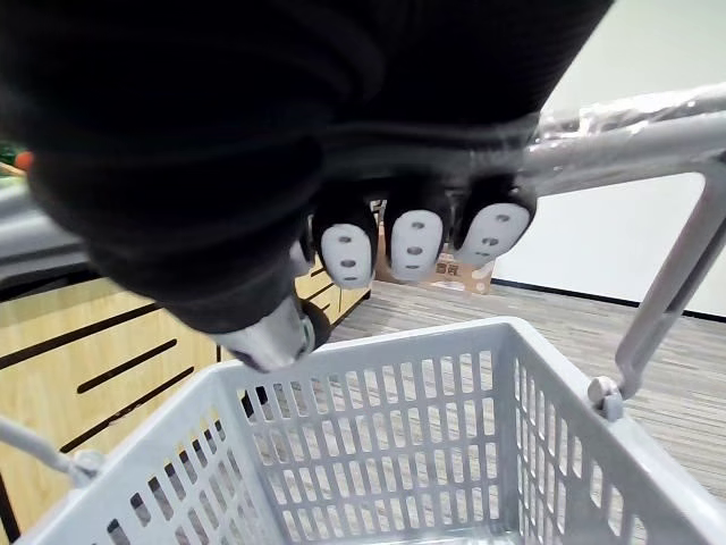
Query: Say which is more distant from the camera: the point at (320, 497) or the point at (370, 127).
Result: the point at (320, 497)
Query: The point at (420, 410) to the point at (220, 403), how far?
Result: 157mm
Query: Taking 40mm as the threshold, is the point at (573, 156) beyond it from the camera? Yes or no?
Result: yes
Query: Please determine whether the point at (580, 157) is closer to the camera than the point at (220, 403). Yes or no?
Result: yes
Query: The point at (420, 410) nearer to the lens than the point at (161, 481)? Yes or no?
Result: no
